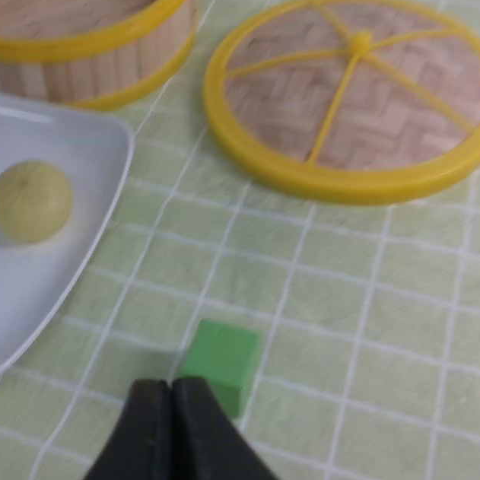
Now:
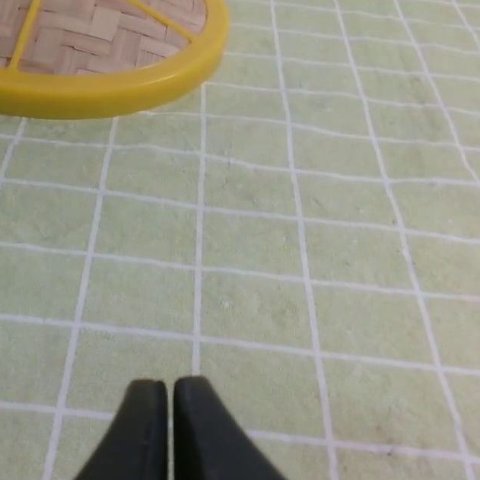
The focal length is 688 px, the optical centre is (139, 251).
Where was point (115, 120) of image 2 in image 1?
[390, 209]
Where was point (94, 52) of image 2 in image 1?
[378, 149]
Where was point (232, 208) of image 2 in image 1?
out of view
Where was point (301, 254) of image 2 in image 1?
out of view
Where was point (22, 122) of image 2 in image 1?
[312, 206]
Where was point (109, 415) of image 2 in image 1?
[363, 478]
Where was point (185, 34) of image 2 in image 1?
[463, 127]
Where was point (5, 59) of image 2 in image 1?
[306, 153]
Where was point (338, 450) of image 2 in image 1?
out of view
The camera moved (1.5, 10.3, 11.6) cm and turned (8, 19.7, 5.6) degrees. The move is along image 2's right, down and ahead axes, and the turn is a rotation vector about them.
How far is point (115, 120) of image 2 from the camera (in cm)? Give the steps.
Match in image 1: (390, 209)
Lens distortion: small
With the camera's turn undone = (390, 209) rotated by (-8, -19.7, -5.6) degrees = (143, 294)
Disparity in y = 294 - 120 = 174 px
Pixels from centre = 294 - 251 = 43 px
Depth = (focal length * move down - pixels from centre * move ahead) / disparity = (688 * 10.3 - 43 * 11.6) / 174 = (7086.4 - 498.8) / 174 = 6587.6 / 174 = 37.9 cm
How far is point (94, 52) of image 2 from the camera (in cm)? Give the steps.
Match in image 1: (378, 149)
Lens distortion: small
With the camera's turn undone = (378, 149) rotated by (-8, -19.7, -5.6) degrees = (126, 239)
Disparity in y = 239 - 52 = 187 px
Pixels from centre = 239 - 251 = -12 px
Depth = (focal length * move down - pixels from centre * move ahead) / disparity = (688 * 10.3 - (-12) * 11.6) / 187 = (7086.4 - (-139.2)) / 187 = 7225.6 / 187 = 38.6 cm
